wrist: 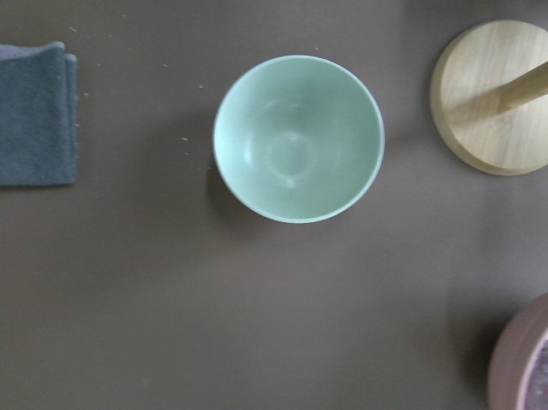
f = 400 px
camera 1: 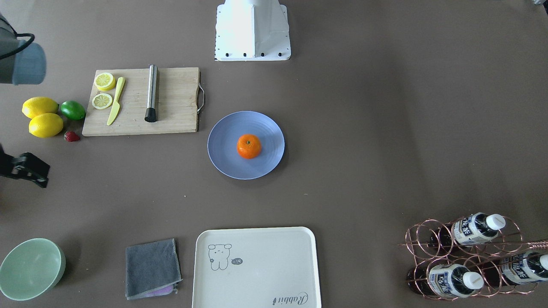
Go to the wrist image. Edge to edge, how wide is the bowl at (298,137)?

around 135mm

